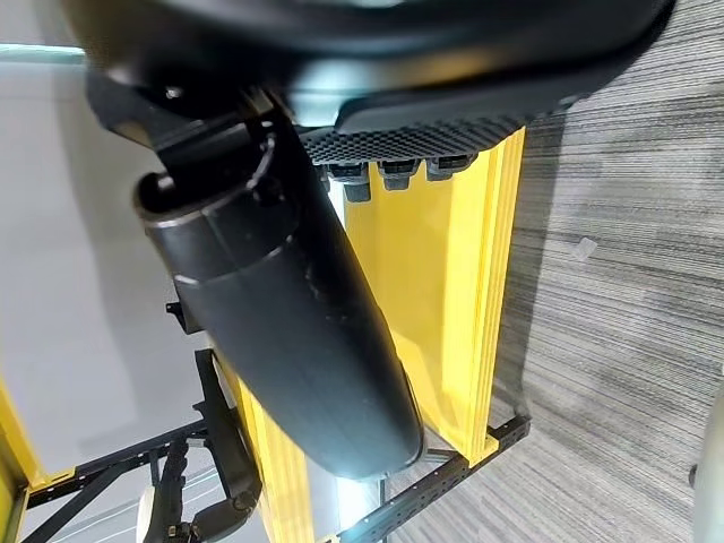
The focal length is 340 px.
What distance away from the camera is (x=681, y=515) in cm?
52.9

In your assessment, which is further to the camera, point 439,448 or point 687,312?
point 439,448

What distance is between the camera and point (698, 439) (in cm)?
49.4

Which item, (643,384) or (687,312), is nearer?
(687,312)

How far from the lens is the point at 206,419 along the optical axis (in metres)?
0.555

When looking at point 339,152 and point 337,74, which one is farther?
point 339,152

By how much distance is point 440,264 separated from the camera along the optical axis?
24.05 inches

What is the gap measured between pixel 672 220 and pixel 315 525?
65.7 cm

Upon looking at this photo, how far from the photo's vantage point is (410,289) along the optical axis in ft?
2.303

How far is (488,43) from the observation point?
47mm

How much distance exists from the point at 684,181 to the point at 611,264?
14.5cm

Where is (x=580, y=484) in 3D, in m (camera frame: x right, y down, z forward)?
(0.436, 0.402, 0.672)

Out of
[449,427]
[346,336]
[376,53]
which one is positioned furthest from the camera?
[449,427]

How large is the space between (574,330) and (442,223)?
312 mm

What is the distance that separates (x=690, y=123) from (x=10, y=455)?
3.767 ft

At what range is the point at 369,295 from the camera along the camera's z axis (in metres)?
0.074

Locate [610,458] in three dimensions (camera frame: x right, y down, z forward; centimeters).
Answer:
(45.1, 32.0, 61.3)

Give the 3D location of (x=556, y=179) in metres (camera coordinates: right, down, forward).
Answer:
(0.336, -0.175, 0.587)

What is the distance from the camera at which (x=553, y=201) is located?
599 mm

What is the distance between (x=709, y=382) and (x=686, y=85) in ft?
1.313

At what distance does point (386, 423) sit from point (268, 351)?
3.7 cm

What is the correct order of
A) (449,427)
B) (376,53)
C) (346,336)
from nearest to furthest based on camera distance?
(376,53), (346,336), (449,427)

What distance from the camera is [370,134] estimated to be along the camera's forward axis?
76 millimetres
